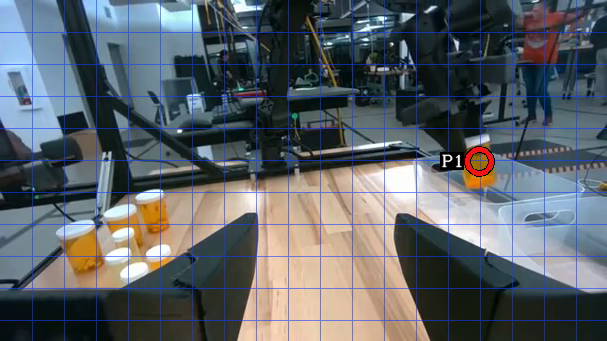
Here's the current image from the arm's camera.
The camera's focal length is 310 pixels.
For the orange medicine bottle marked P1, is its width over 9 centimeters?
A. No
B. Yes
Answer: A
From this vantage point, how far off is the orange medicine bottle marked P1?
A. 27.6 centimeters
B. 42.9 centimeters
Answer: B
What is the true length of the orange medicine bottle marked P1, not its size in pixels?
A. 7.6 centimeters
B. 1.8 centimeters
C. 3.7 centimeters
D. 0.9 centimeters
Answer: A
